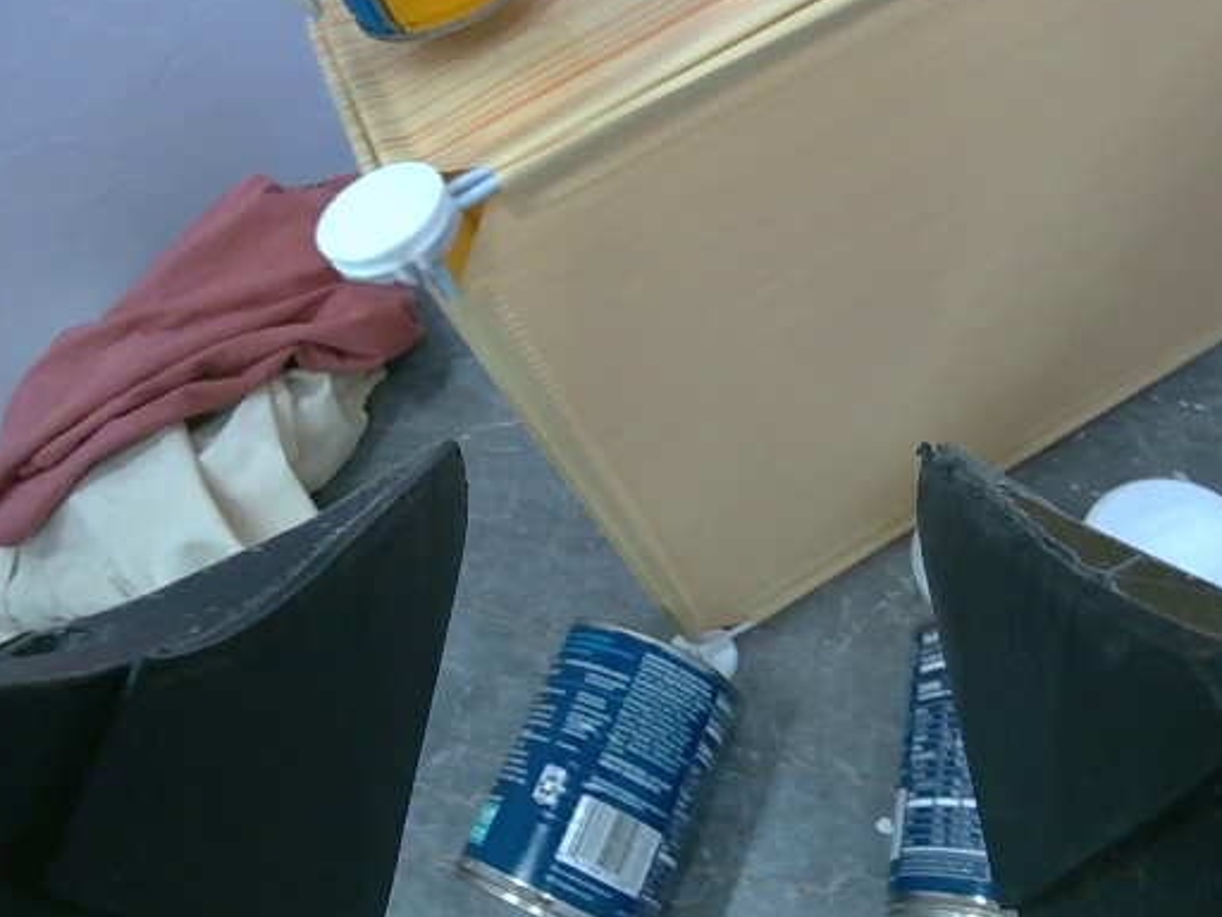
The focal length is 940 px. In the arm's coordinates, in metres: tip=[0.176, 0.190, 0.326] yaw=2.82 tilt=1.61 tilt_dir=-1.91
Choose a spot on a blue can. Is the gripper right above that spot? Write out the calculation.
Blue can: pixel (941, 868)
Going straight down, the gripper lands at: (883, 871)
Error right in the image ≈ 0.022 m
Error up in the image ≈ -0.005 m
Image right, in the arm's axes = (cos(yaw), sin(yaw)) = (cos(2.82), sin(2.82)) = (-0.949, 0.316)
Image up, in the arm's axes = (-sin(yaw), cos(yaw)) = (-0.316, -0.949)
Move = error right * image right + error up * image up = 0.022 * (-0.949, 0.316) + (-0.005) * (-0.316, -0.949) = (-0.019, 0.012) m
New position = tip + move = (0.176, 0.190) + (-0.019, 0.012) = (0.157, 0.202) m
Distance to move = sqrt((-0.019)^2 + 0.012^2) = 0.022 m
Lined up (within 0.02 m)? 0.022 >= 0.02, so no
